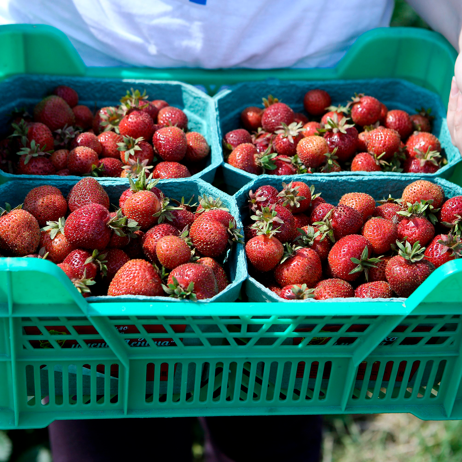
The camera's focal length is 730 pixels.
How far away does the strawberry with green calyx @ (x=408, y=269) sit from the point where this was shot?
The camera is 53.4 centimeters from the strawberry with green calyx @ (x=408, y=269).
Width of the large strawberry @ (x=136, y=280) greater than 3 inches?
no
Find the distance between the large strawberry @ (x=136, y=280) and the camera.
About 50.3 centimeters from the camera.
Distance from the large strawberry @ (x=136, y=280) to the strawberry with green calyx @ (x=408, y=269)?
Just about 19.6 centimeters.
